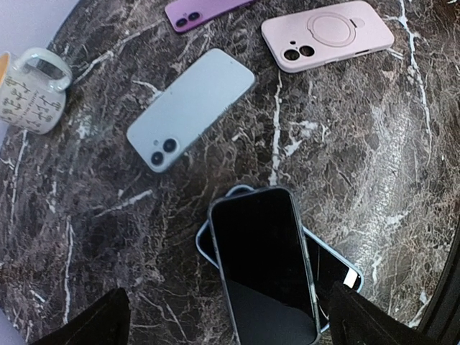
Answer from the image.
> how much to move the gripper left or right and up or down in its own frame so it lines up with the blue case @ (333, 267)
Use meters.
Right: 0.092 m, down: 0.065 m.
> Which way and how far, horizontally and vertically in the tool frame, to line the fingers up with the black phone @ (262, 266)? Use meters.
Right: 0.029 m, down: 0.062 m.
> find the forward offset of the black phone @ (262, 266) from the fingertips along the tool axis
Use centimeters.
Roughly 8.3 cm.
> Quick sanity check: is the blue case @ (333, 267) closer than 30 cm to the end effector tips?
Yes.
